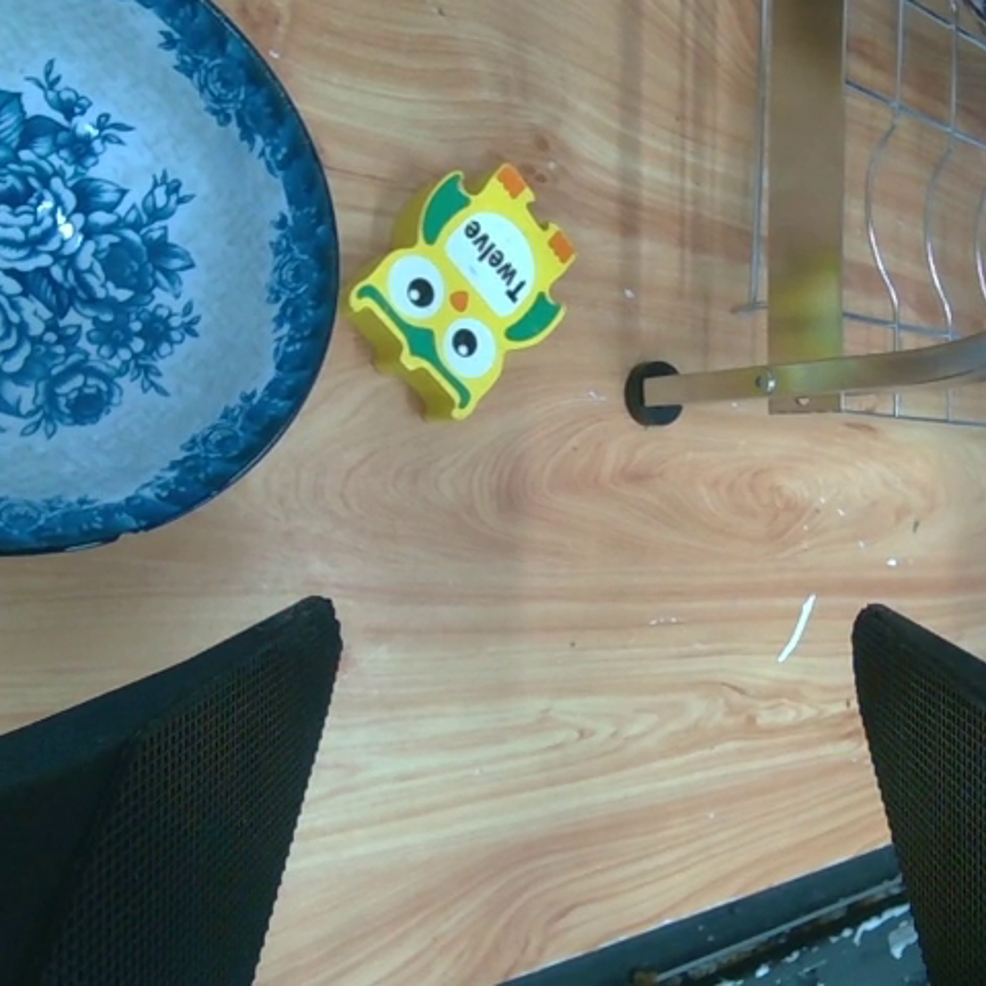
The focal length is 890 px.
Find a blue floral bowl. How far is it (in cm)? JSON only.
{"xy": [25, 247], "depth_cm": 19.6}
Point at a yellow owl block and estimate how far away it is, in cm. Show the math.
Position in the image: (454, 307)
Endpoints: (380, 368), (533, 215)
Size in pixels = √((533 − 380)² + (368 − 215)²) = 216 px
True size ≈ 6.6 cm
Distance = focal length × true size ÷ size in pixels = 890 × 6.6 ÷ 216 = 27.2 cm
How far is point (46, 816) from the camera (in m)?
0.07
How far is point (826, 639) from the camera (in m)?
0.39
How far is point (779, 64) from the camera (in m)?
0.28
